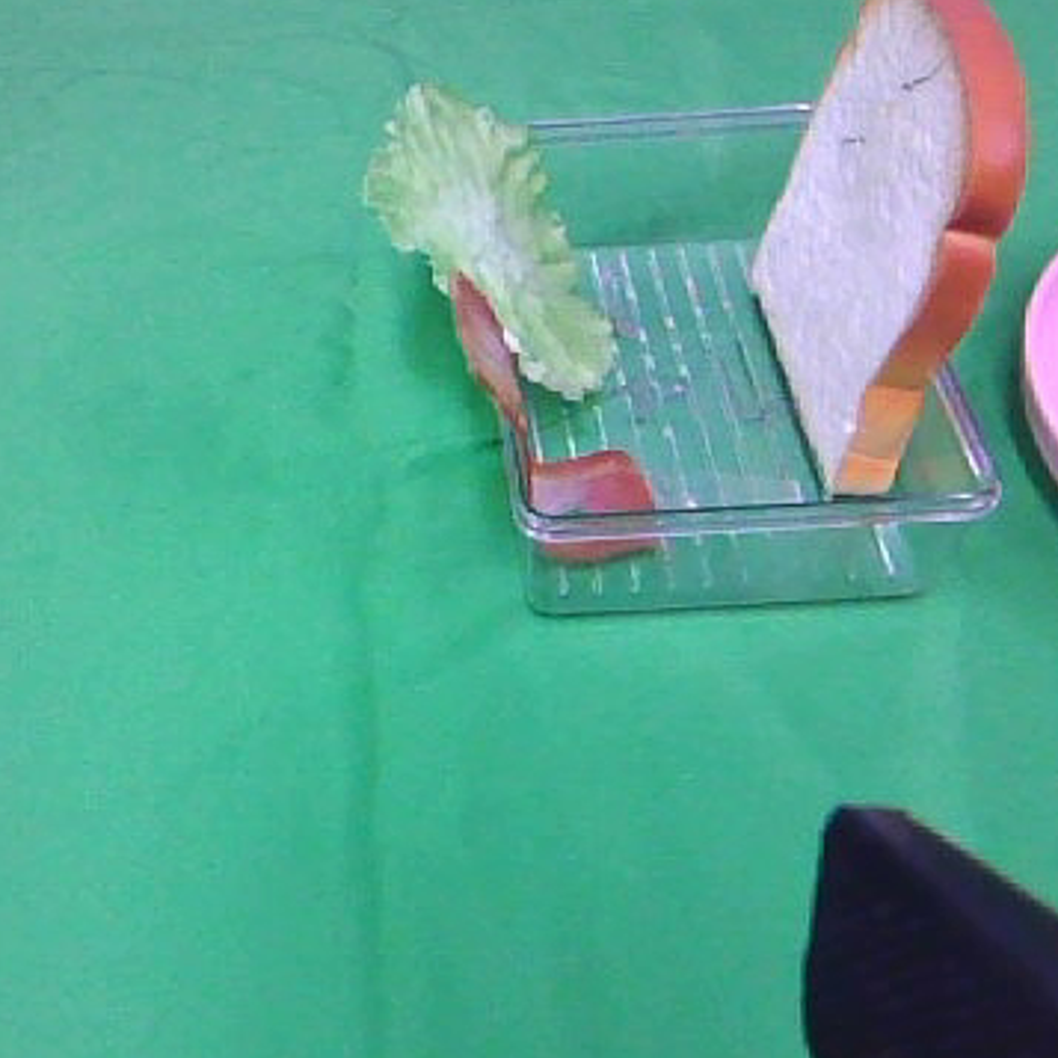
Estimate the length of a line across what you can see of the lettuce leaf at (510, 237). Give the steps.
Real size ≈ 10.4 cm
Edge pixels: (393, 120), (613, 340)
Size in the image = √((613 - 393)² + (340 - 120)²) = 311 px
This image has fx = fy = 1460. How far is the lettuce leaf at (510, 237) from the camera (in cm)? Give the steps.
Distance = focal length · real size / size in the image = 1460 · 10.4 / 311 = 48.8 cm
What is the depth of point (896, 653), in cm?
42.9
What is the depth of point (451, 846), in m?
0.39
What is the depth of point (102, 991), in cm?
37.0
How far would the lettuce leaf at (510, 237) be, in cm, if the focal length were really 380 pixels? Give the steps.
Distance = focal length · real size / size in the image = 380 · 10.4 / 311 = 12.7 cm
